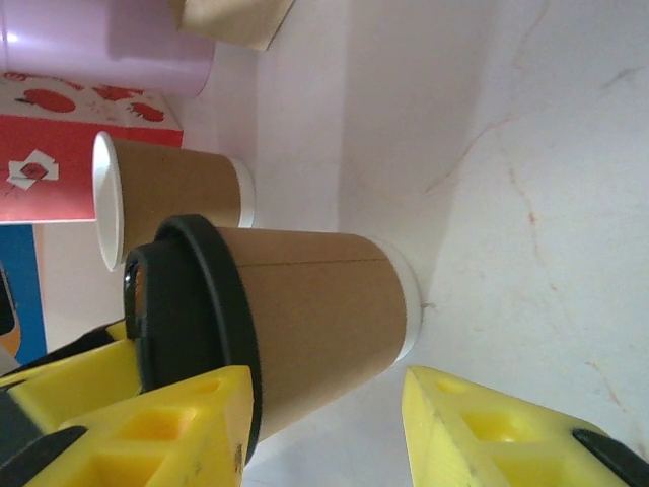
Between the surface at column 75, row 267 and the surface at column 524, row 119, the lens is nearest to the surface at column 524, row 119.
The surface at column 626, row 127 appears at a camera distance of 4.2 inches.
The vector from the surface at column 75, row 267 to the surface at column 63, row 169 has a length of 16.2 inches.
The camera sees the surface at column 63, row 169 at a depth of 13.9 inches.
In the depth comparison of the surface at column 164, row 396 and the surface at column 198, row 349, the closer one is the surface at column 164, row 396.
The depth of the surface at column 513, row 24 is 5.0 inches.
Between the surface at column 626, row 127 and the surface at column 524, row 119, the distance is 1.1 inches.
